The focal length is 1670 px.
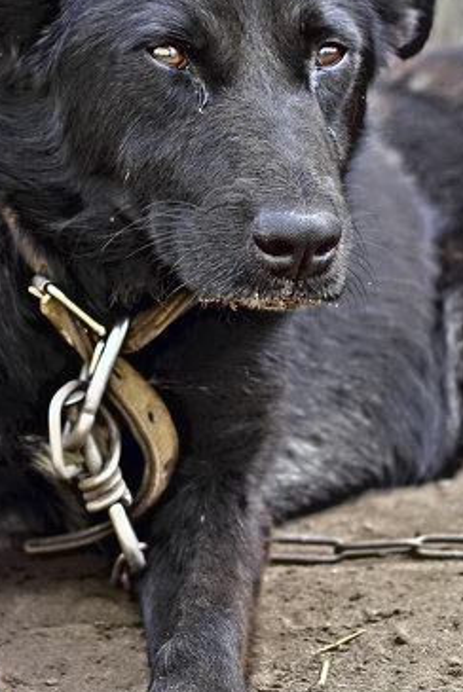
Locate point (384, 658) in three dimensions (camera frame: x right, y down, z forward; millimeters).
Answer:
(247, 504, 2711)

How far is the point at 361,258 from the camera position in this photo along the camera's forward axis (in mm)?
3016

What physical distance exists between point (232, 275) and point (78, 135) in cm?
41

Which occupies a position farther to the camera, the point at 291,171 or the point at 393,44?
the point at 393,44

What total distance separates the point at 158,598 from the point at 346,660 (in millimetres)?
337

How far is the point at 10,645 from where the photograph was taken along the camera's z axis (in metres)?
2.84

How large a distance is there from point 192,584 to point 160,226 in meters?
0.59

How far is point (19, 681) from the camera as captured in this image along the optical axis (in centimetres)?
269

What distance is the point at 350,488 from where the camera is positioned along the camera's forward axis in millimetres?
3817

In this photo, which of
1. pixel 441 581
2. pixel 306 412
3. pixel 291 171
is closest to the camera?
pixel 291 171

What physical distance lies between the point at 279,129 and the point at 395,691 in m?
0.89

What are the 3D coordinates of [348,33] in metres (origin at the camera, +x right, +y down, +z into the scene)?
(0.20, -0.54, 2.83)

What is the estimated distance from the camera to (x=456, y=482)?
12.4 ft

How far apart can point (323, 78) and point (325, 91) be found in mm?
23

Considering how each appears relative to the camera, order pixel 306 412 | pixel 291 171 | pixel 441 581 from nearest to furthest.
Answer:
pixel 291 171
pixel 441 581
pixel 306 412

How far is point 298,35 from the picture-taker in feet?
9.01

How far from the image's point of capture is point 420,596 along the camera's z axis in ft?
9.78

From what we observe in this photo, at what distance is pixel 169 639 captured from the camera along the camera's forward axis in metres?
2.59

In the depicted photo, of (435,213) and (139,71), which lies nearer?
(139,71)

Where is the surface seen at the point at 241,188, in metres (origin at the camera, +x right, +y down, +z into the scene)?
(0.02, -0.24, 2.55)

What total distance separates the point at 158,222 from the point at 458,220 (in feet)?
4.92

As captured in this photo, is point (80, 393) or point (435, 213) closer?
point (80, 393)

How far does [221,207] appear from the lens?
2570 millimetres
